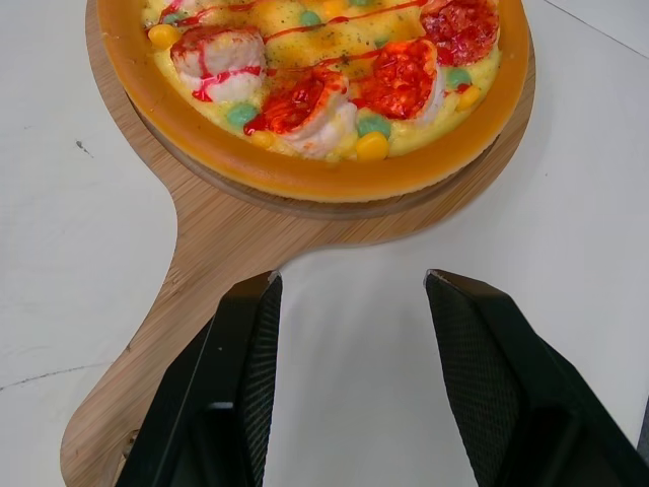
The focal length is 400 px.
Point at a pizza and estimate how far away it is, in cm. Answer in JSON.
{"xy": [337, 81], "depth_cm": 13.1}
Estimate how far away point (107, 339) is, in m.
0.136
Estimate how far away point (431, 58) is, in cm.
14.1
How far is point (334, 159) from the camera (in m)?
0.143
